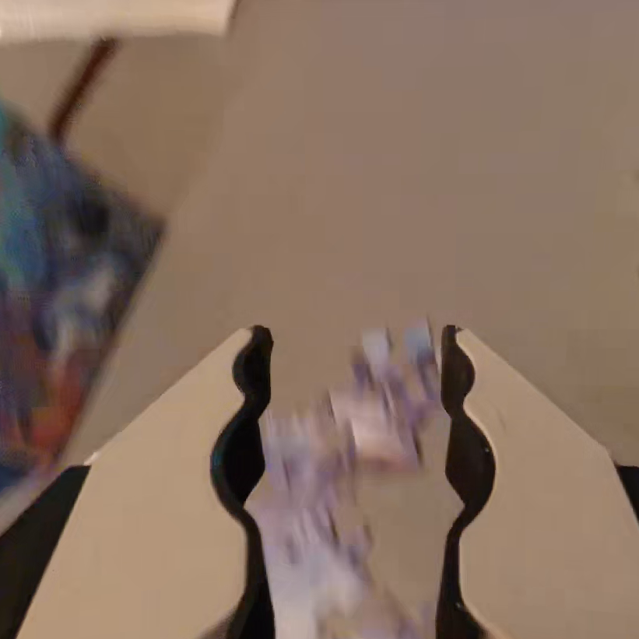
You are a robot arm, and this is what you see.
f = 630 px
Relative to the camera, the point at column 348, row 408 sits at a depth of 11.7 inches.
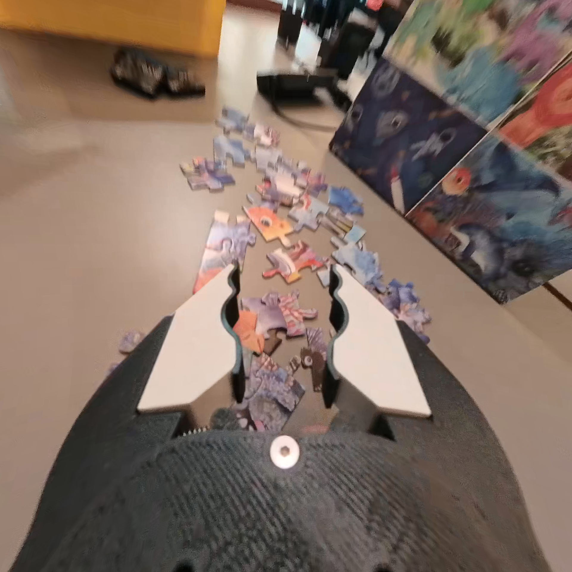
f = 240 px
Relative to the camera, the point at column 237, row 205 sits at a depth of 9.5 inches.
